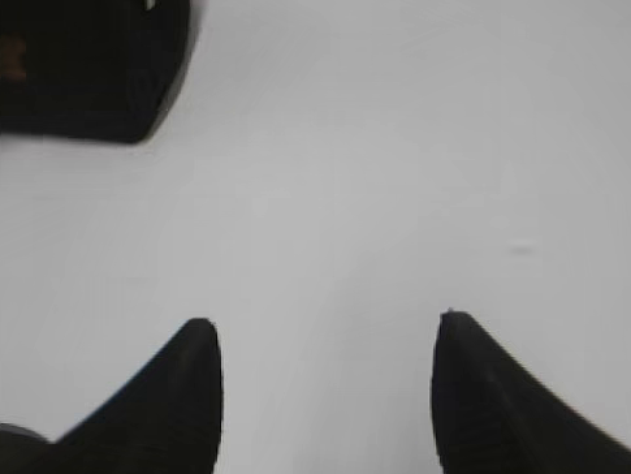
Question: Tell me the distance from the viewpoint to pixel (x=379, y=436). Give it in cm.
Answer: approx. 32.3 cm

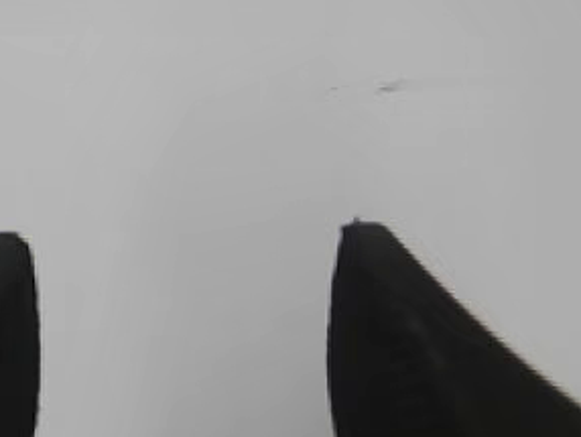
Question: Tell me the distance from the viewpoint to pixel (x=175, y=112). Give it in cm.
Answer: approx. 37.7 cm

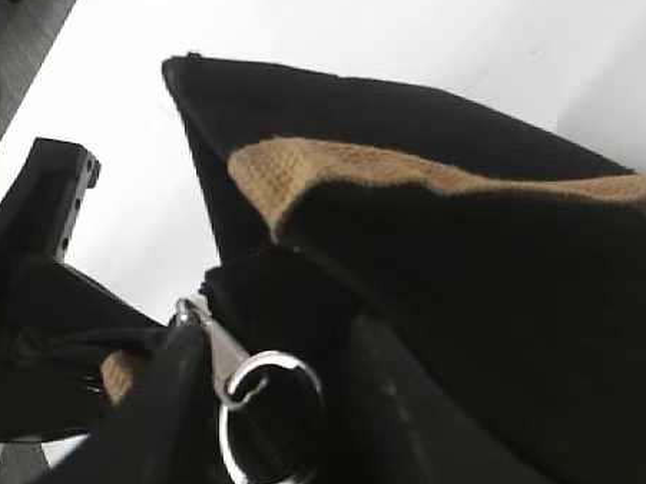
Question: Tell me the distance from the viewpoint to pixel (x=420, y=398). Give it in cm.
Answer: approx. 9.3 cm

